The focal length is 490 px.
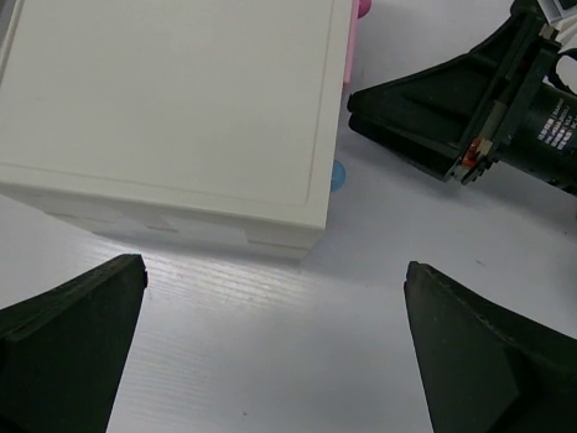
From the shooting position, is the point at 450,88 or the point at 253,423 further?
the point at 253,423

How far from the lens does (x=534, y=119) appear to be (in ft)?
0.966

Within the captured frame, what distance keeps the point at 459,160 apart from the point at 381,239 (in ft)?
0.338

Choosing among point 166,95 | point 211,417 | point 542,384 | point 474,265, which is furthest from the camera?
point 474,265

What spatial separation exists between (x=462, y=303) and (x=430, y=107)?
231mm

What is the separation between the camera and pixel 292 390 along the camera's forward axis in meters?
0.364

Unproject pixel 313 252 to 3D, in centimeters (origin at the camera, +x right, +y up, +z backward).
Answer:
(2.0, -2.9, -38.6)

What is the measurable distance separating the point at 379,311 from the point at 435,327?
26.6cm

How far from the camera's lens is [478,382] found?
0.091 meters

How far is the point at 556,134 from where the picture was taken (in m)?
0.293

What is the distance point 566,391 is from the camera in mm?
63

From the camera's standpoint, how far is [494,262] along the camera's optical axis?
389 millimetres

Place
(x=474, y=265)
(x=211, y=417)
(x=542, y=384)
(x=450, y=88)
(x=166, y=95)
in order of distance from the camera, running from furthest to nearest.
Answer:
(x=474, y=265), (x=211, y=417), (x=450, y=88), (x=166, y=95), (x=542, y=384)

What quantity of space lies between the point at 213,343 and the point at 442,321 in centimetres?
28.2

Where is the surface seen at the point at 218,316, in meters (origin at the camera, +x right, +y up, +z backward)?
(-0.054, -0.076, -0.373)

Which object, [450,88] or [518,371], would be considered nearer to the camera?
[518,371]

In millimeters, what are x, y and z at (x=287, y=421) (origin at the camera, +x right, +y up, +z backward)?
(-1, -152, -360)

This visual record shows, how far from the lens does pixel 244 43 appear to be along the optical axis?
212 millimetres

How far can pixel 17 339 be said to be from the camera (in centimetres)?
8.3

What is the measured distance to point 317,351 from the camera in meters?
0.370

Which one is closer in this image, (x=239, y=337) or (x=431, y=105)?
(x=431, y=105)

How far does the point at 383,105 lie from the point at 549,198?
185 millimetres

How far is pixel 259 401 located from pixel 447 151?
22.4cm
